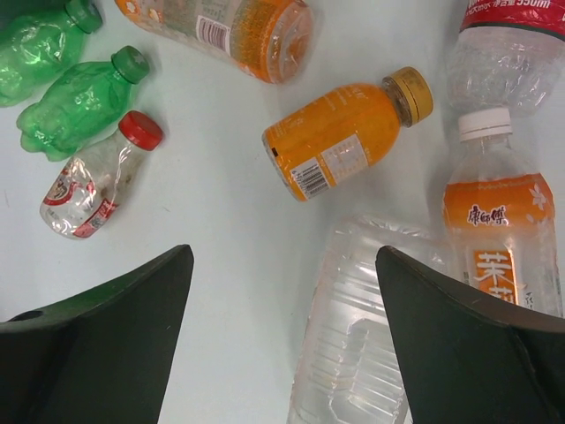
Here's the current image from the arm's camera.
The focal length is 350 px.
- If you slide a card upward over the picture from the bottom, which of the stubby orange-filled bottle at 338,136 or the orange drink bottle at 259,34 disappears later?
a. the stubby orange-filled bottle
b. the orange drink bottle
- b
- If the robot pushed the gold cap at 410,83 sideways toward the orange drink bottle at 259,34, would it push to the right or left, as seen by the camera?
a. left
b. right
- a
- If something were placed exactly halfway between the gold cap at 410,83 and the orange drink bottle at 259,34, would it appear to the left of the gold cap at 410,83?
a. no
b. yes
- b
